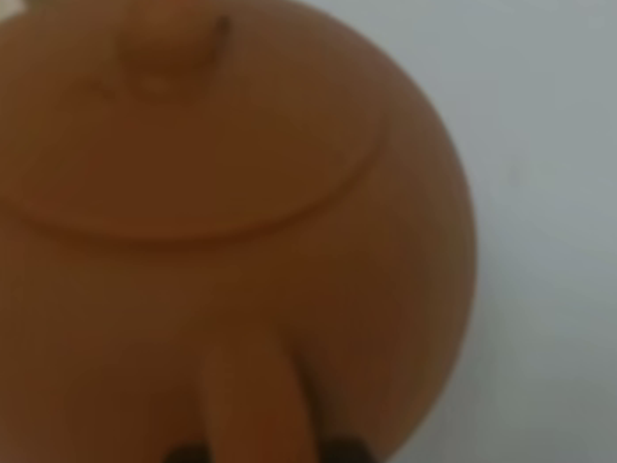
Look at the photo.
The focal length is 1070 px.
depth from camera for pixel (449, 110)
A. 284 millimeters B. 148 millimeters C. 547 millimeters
A. 284 millimeters
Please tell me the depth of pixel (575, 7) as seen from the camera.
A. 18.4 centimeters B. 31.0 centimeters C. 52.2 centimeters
B. 31.0 centimeters
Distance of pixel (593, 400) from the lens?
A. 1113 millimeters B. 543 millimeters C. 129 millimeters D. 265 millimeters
D. 265 millimeters
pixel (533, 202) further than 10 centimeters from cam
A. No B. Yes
B. Yes
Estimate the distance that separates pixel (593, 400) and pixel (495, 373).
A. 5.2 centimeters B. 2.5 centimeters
B. 2.5 centimeters
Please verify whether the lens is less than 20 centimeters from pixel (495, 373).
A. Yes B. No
B. No
